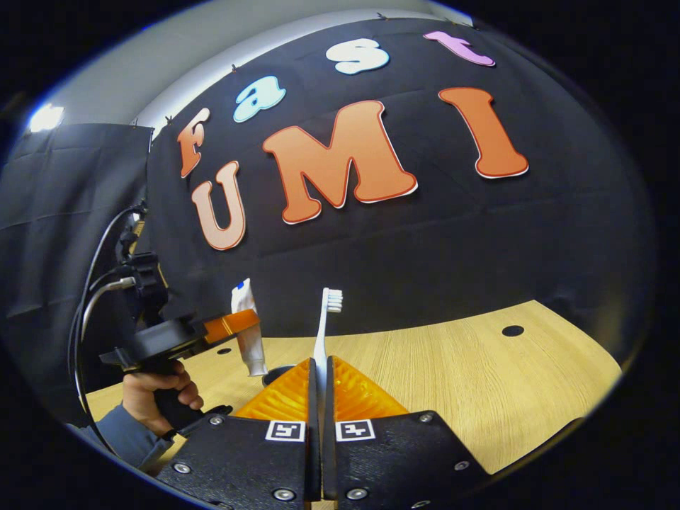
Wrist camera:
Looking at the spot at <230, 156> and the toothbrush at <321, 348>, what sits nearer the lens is the toothbrush at <321, 348>.
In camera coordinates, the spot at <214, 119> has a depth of 24.9 in.
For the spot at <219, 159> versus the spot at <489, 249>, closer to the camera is the spot at <489, 249>.
